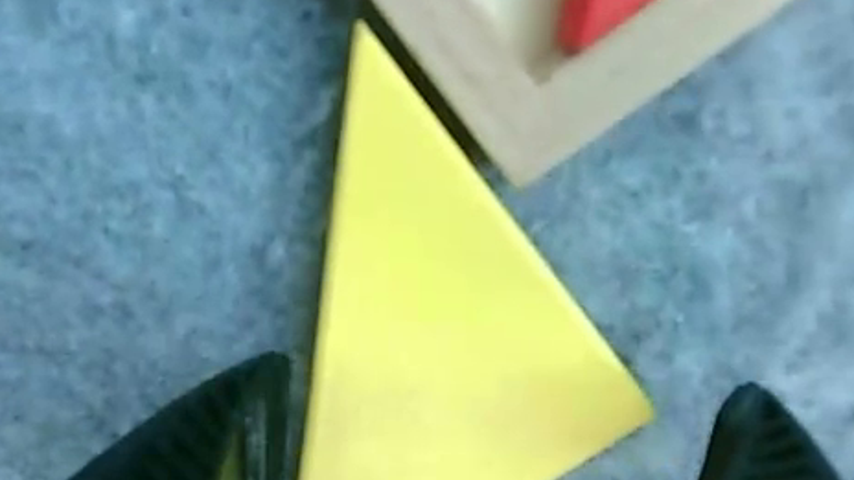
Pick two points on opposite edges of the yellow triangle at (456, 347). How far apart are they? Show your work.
Physical size ≈ 4.3 cm
Opposite edges: (318, 331), (628, 369)
Size in the image = √((628 − 318)² + (369 − 331)²) = 312 px
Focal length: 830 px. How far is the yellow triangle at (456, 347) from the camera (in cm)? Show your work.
Distance = focal length × physical size ÷ size in the image = 830 × 4.3 ÷ 312 = 11.4 cm
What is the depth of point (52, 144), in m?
0.110
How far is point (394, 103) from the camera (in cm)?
10.2
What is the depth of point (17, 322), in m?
0.119
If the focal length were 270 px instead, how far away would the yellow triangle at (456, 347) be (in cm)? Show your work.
Distance = focal length × physical size ÷ size in the image = 270 × 4.3 ÷ 312 = 3.7 cm
